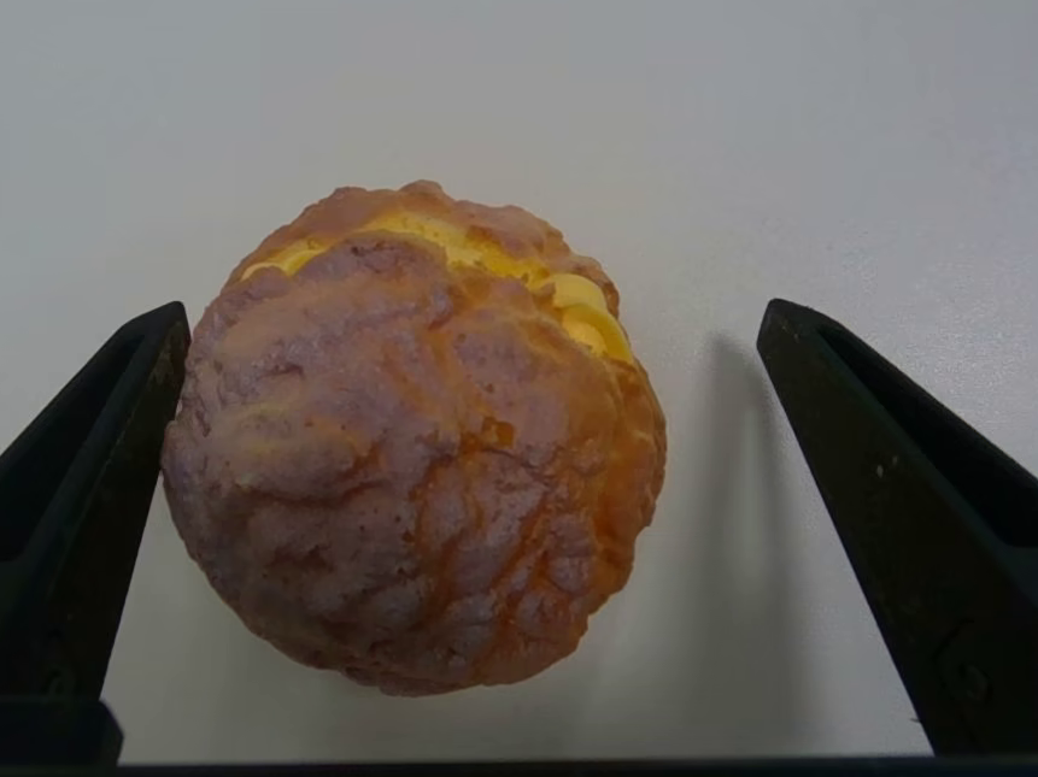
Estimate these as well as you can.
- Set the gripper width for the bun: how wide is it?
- About 6.2 centimeters, judging by the image.
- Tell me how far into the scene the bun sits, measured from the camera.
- I'd say 8.4 centimeters.
